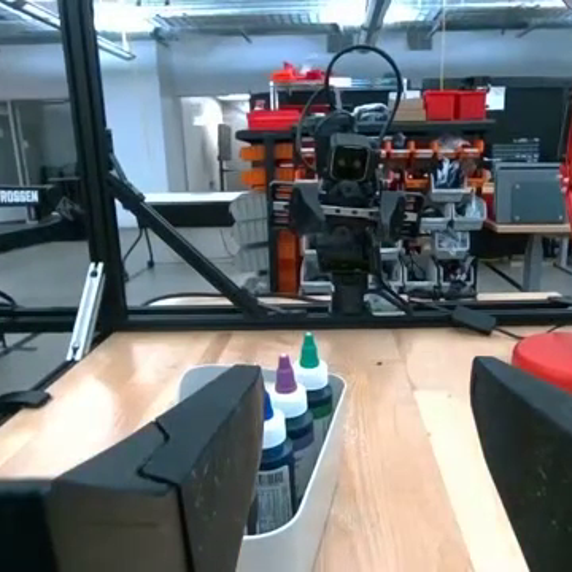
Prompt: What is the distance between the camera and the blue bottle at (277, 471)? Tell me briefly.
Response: The blue bottle at (277, 471) has a depth from the camera of 29.7 cm.

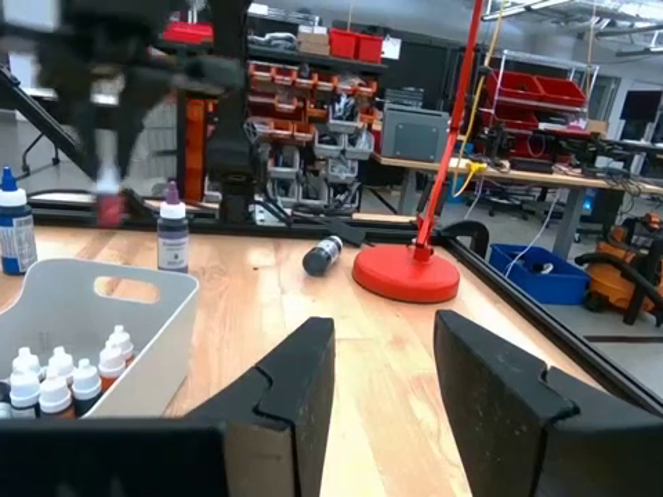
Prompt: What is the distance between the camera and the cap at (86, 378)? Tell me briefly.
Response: The cap at (86, 378) has a depth from the camera of 29.2 cm.

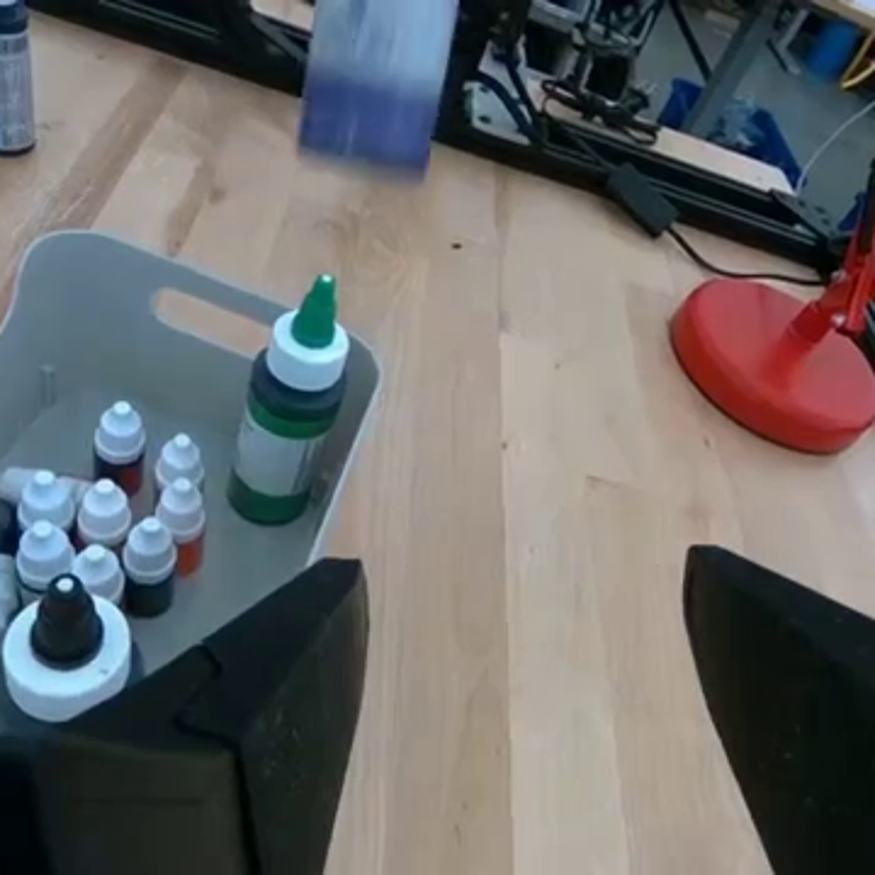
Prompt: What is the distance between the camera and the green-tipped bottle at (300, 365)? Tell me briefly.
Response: The green-tipped bottle at (300, 365) has a depth from the camera of 26.7 cm.

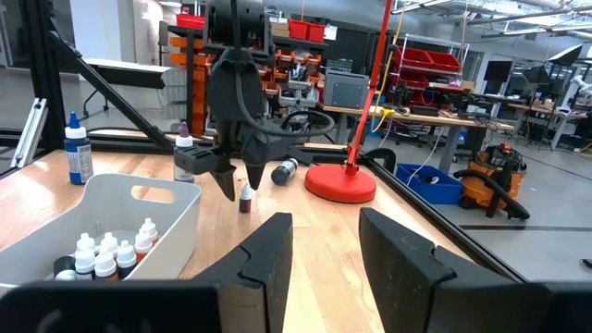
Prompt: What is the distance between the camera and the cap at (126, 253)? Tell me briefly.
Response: The cap at (126, 253) has a depth from the camera of 29.2 cm.

